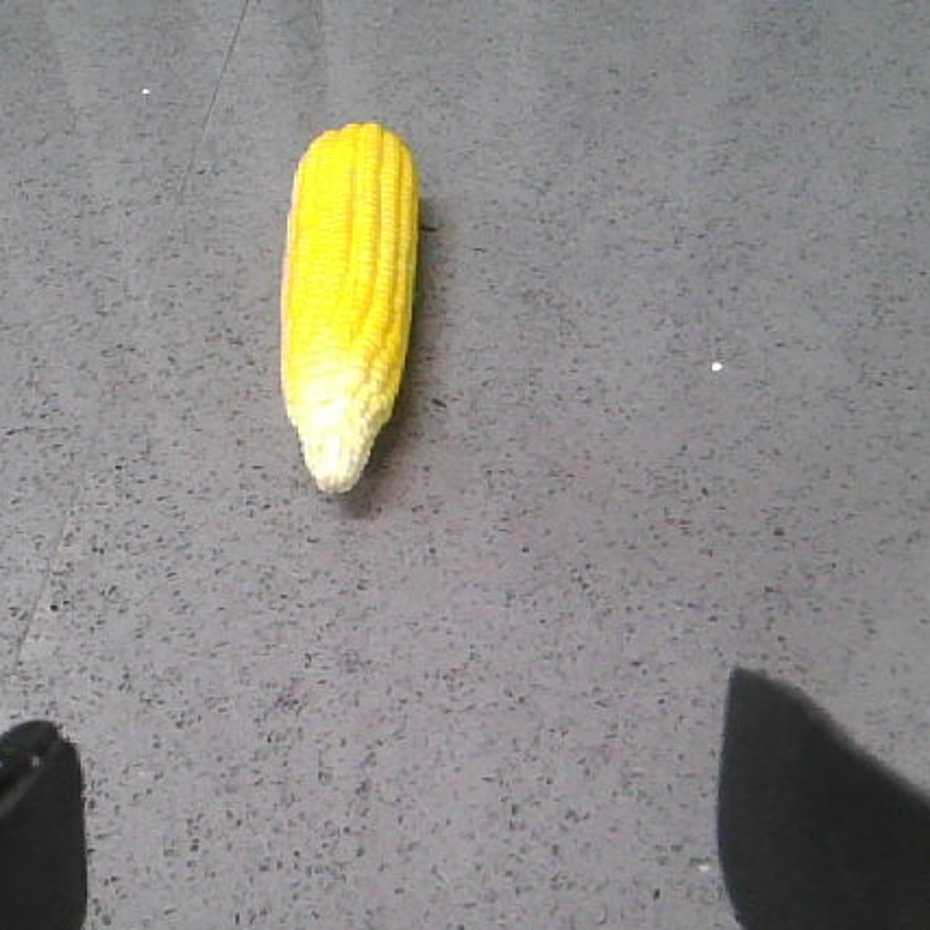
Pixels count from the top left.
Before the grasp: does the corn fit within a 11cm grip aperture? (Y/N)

Y.

